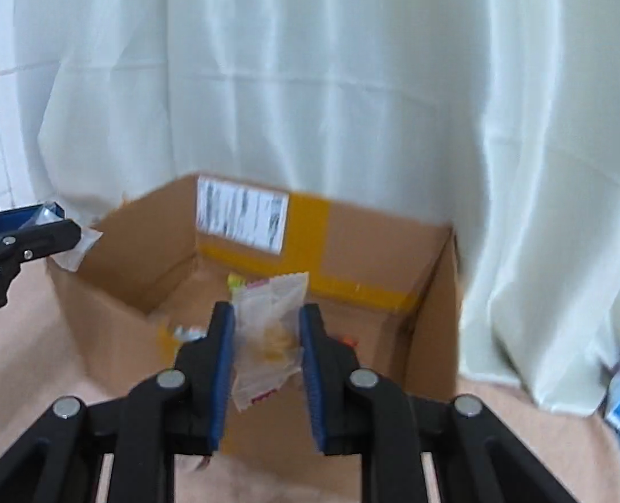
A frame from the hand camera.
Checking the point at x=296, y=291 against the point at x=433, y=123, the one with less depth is the point at x=296, y=291.
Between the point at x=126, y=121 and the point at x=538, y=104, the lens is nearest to the point at x=538, y=104.
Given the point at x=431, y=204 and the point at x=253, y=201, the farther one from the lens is the point at x=253, y=201.
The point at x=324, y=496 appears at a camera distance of 27cm.
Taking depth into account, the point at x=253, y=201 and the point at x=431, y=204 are 22cm apart.
